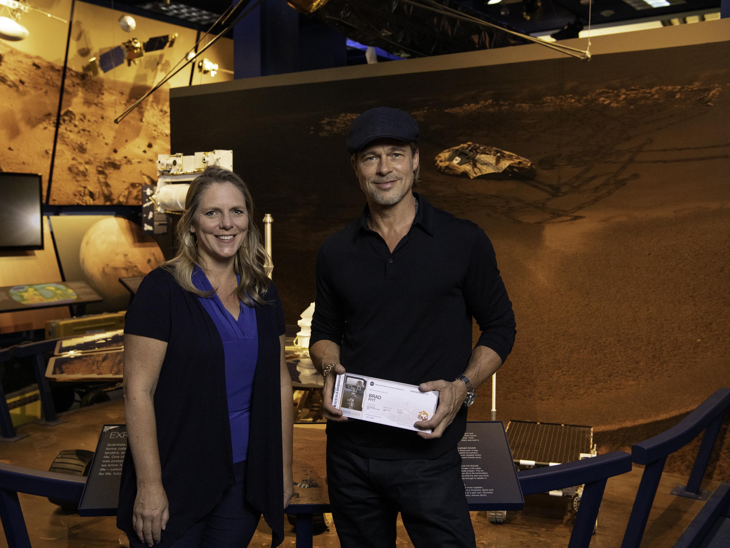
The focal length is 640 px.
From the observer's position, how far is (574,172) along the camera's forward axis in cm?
450

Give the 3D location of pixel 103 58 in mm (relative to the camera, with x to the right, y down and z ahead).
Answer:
(-3331, -2737, 8083)

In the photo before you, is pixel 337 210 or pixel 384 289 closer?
pixel 384 289

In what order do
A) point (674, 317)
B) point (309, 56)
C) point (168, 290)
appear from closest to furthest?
point (168, 290) → point (674, 317) → point (309, 56)

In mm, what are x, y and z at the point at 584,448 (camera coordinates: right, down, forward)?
(1201, 956, 3536)

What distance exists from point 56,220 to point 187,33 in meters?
3.33

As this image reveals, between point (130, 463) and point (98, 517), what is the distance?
7.85 feet

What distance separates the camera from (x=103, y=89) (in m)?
8.14

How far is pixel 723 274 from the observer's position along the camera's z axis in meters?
4.08

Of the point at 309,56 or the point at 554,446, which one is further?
the point at 309,56

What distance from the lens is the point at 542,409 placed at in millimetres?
4702

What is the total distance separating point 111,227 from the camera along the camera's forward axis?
8371 millimetres

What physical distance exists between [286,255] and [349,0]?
223 centimetres

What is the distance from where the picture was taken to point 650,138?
4.26m

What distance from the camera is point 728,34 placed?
3987mm

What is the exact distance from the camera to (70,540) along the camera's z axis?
3257mm

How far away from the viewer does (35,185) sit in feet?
23.4

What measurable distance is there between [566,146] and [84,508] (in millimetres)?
3814

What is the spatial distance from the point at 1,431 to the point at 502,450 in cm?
428

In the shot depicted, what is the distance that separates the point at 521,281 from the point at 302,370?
2.00 meters

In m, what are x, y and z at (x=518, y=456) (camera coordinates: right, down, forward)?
(0.83, 0.98, 3.47)

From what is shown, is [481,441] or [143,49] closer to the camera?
[481,441]

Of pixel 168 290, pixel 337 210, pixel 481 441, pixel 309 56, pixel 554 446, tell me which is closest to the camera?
pixel 168 290
